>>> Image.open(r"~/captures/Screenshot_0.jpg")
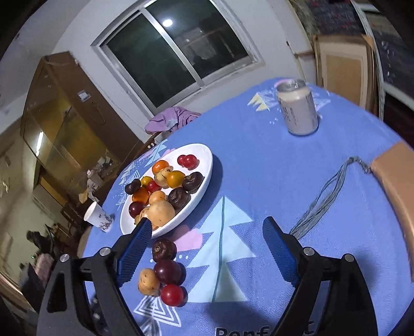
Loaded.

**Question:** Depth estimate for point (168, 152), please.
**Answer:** 20.5 inches

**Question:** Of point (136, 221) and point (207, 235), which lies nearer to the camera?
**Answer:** Point (207, 235)

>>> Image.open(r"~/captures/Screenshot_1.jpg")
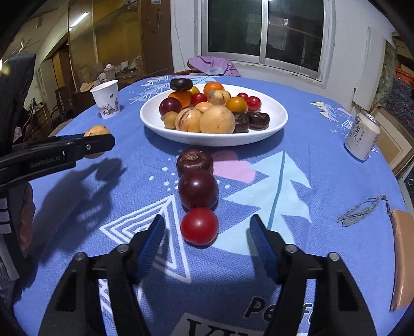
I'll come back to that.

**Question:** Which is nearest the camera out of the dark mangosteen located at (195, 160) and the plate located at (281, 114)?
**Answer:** The dark mangosteen

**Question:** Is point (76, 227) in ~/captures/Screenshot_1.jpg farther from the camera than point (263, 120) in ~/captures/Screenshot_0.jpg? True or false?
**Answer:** False

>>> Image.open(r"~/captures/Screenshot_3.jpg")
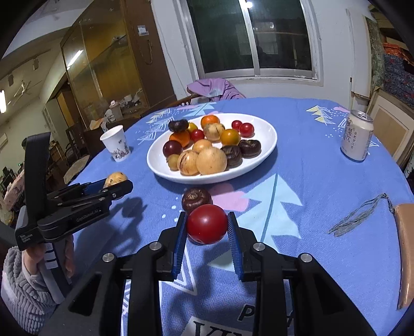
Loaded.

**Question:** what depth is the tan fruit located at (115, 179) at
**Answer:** 7.9 inches

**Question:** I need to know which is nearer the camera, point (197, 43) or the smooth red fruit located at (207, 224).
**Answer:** The smooth red fruit located at (207, 224)

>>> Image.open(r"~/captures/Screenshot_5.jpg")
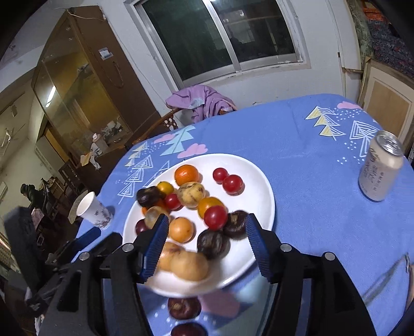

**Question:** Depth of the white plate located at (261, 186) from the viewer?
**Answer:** 8.7 inches

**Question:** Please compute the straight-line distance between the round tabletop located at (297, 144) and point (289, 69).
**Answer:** 41.3 inches

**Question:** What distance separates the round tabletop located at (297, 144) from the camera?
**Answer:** 11.1 inches

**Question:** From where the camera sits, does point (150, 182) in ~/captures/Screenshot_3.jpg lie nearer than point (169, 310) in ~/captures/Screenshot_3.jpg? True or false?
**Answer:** False

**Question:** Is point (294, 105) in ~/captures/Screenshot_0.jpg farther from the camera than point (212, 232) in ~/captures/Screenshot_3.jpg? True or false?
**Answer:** True

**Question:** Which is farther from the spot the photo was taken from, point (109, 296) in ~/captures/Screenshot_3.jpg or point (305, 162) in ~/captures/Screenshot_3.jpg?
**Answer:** Point (305, 162) in ~/captures/Screenshot_3.jpg

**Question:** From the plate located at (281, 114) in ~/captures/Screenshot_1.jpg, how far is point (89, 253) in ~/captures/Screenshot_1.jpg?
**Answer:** 13.3 inches

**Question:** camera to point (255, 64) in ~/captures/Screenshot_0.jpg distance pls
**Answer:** 42.3 inches

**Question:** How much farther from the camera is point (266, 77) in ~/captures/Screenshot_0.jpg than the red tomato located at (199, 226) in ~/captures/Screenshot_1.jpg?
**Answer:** 38.7 inches

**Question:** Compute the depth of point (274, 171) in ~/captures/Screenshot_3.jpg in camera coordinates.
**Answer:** 9.8 inches

